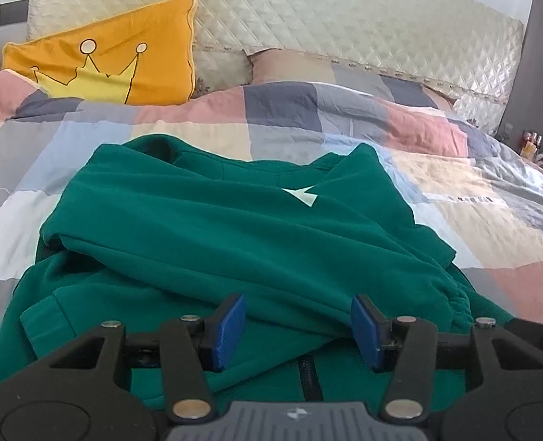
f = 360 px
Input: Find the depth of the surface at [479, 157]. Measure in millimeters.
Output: ~822 mm.
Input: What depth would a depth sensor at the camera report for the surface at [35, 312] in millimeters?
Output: ~231 mm.
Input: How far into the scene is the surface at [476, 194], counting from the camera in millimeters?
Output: ~700 mm.
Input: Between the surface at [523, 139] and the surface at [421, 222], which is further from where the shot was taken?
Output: The surface at [523, 139].
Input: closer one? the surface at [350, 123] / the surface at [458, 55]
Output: The surface at [350, 123].
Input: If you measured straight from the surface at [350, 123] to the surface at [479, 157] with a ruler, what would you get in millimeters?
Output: ~371 mm.
